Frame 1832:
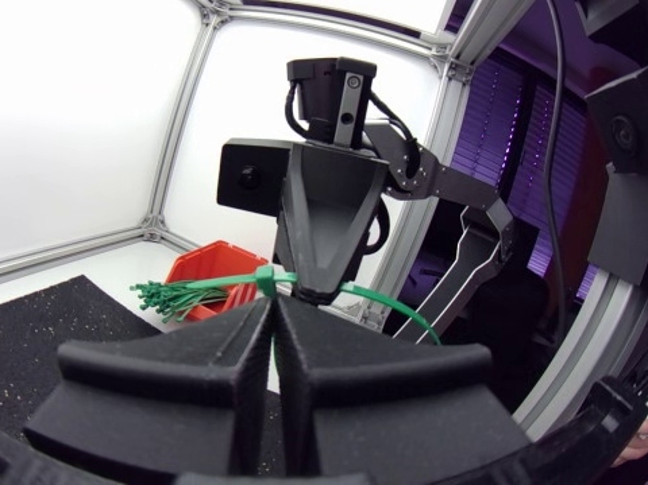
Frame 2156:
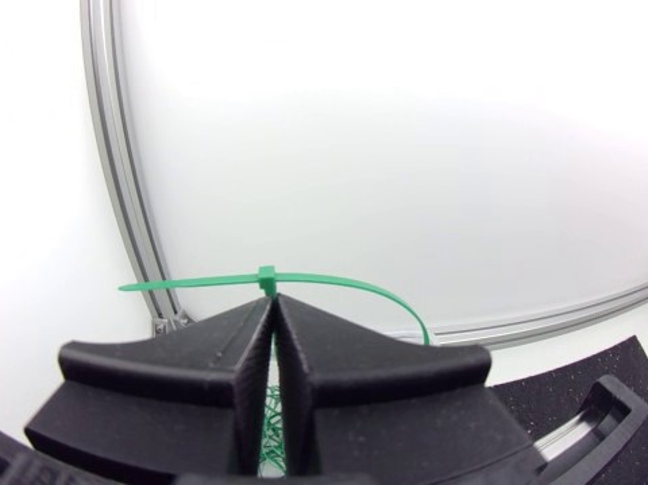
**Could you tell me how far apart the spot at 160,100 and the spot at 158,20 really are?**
~11.4 centimetres

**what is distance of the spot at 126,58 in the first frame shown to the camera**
~52.4 centimetres

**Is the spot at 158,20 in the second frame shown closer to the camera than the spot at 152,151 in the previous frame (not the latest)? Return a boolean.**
True

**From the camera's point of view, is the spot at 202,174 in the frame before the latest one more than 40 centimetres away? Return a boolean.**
True

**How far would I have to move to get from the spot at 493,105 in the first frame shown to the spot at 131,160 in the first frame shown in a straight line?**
~272.7 centimetres

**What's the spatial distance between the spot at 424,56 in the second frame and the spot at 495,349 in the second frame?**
~48.4 centimetres

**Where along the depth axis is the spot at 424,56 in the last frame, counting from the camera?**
~30.4 centimetres

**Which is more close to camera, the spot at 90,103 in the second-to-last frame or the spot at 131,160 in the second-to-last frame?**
The spot at 90,103 in the second-to-last frame

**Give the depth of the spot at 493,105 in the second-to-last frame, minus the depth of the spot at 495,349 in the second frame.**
174.2 centimetres

